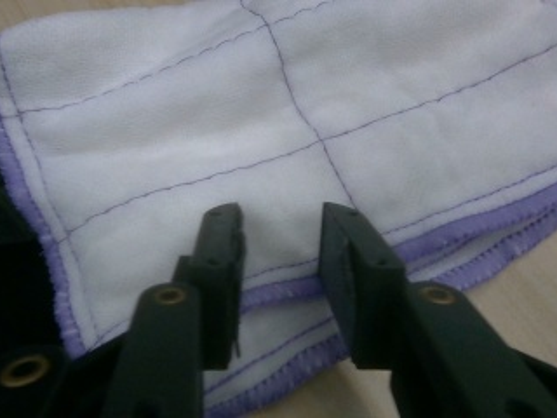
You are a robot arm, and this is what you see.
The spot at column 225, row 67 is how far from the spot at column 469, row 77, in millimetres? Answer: As the crow flies, the spot at column 469, row 77 to the spot at column 225, row 67 is 101 millimeters.
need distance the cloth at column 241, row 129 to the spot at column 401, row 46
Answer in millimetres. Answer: A string stretched from the cloth at column 241, row 129 to the spot at column 401, row 46 would measure 78 millimeters.
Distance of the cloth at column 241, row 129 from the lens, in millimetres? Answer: The camera sees the cloth at column 241, row 129 at a depth of 141 millimeters.
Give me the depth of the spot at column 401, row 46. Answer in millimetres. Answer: Along the camera's viewing axis, the spot at column 401, row 46 is 161 millimeters out.
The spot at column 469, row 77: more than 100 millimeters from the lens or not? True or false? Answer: True
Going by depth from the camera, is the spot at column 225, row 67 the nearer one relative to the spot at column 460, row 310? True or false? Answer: False
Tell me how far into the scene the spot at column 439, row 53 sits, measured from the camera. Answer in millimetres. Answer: From where the picture was taken, the spot at column 439, row 53 is about 163 millimeters away.
